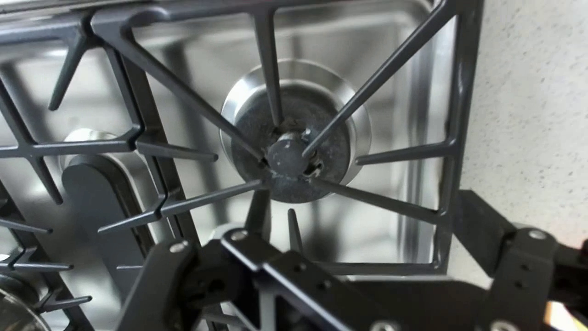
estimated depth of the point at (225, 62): 29 cm
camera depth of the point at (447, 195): 30 cm
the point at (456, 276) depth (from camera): 39 cm
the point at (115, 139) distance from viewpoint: 31 cm
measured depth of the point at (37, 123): 33 cm
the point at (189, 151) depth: 31 cm
